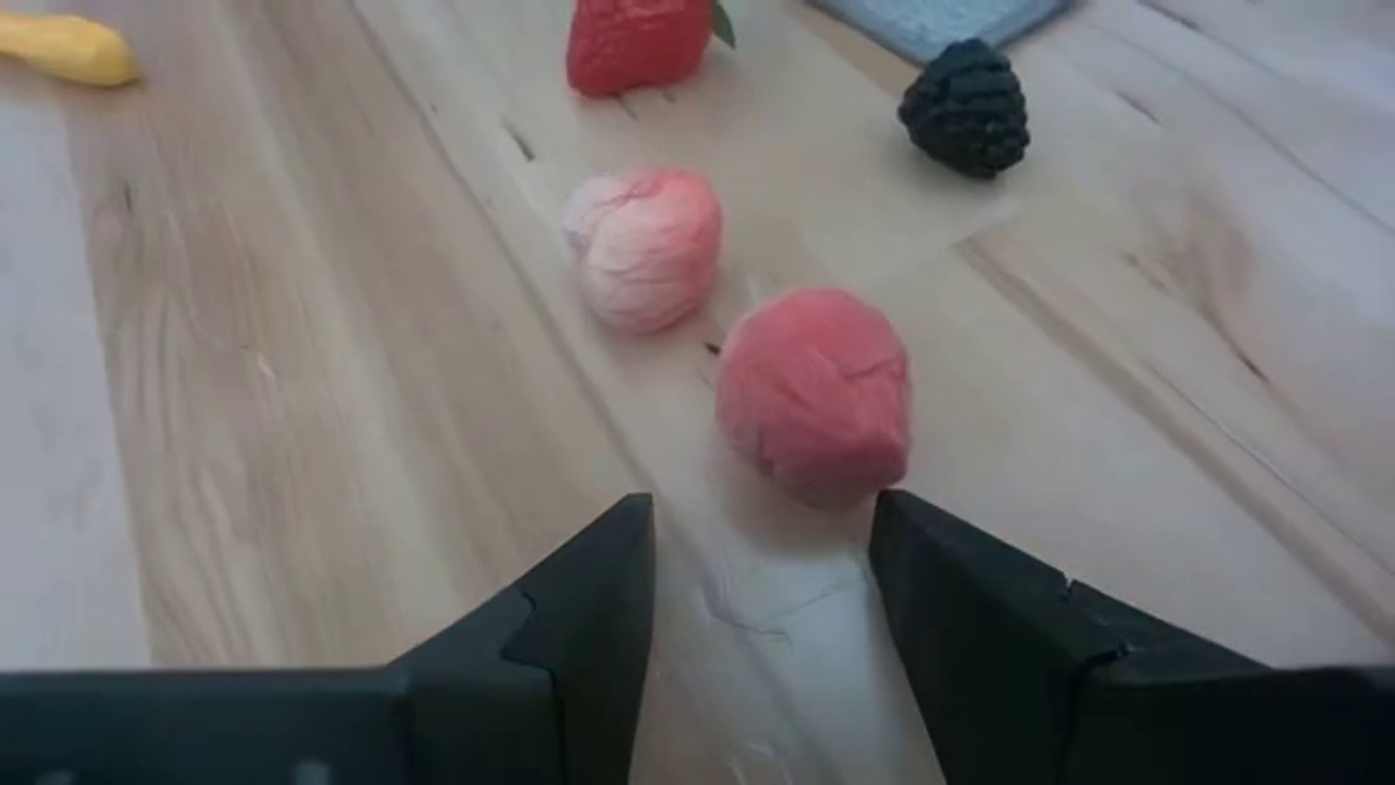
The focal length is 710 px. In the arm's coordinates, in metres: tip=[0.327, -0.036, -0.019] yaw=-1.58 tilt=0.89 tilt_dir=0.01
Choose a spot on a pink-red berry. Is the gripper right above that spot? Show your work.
Pink-red berry: pixel (814, 395)
Spot straight below the gripper: (765, 529)
Gap right in the picture ~ 0.006 m
Gap up in the picture ~ 0.010 m
Picture right, in the arm's axes = (cos(yaw), sin(yaw)) = (cos(-1.58), sin(-1.58)) = (-0.009, -1.000)
Picture up, in the arm's axes = (-sin(yaw), cos(yaw)) = (1.000, -0.009)
Move = gap right * picture right + gap up * picture up = 0.006 * (-0.009, -1.000) + 0.010 * (1.000, -0.009) = (0.010, -0.006) m
New position = tip + move = (0.327, -0.036) + (0.010, -0.006) = (0.337, -0.042) m
Distance to move = sqrt(0.010**2 + (-0.006)**2) = 0.012 m
Lined up (within 0.02 m)? 0.012 < 0.02, so yes
